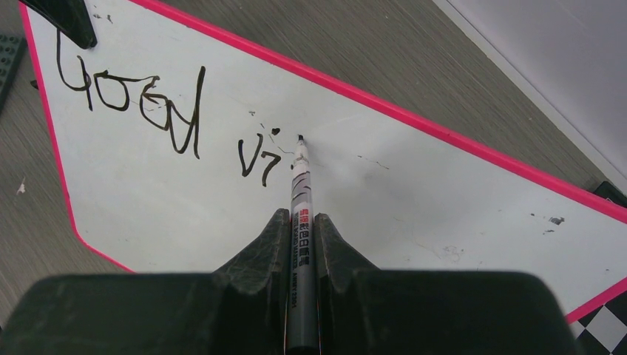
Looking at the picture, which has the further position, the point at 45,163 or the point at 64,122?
the point at 45,163

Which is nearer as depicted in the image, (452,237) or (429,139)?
(429,139)

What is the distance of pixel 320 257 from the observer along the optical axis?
0.093 meters

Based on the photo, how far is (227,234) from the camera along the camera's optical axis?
0.876ft

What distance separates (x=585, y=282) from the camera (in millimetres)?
178

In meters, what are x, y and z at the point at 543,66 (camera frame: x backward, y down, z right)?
(-0.427, -0.155, 0.316)

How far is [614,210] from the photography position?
0.153 meters

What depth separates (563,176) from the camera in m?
0.415

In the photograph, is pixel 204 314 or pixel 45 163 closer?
pixel 204 314

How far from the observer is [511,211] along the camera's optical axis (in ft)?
0.562

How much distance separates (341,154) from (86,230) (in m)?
0.318

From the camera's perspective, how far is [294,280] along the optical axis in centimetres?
9.9

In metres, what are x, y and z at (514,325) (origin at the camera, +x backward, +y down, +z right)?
(-0.031, 0.014, 0.020)

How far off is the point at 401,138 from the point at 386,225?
60mm

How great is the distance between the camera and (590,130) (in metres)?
0.431

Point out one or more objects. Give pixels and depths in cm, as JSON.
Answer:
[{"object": "grey marker", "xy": [302, 222], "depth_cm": 12.7}]

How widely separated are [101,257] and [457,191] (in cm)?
40.7

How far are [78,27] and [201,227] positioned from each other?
0.544ft
